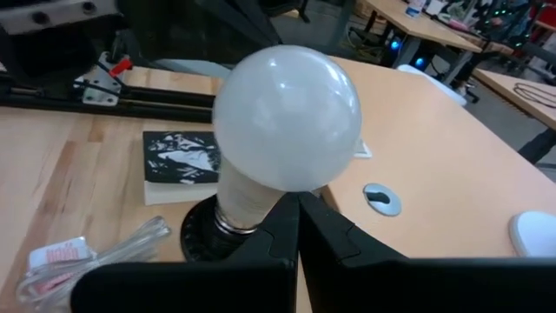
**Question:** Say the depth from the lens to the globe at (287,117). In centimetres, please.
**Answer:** Approximately 10.3 centimetres.

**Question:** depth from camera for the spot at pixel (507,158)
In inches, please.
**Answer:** Approximately 32.1 inches.

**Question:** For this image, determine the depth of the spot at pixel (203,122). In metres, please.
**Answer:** 0.537 metres or so.

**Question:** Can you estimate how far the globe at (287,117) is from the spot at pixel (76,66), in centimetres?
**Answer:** The distance is about 12.4 centimetres.

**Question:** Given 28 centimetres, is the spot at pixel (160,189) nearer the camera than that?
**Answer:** No.

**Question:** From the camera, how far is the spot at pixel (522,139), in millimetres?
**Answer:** 2824 millimetres, roughly.

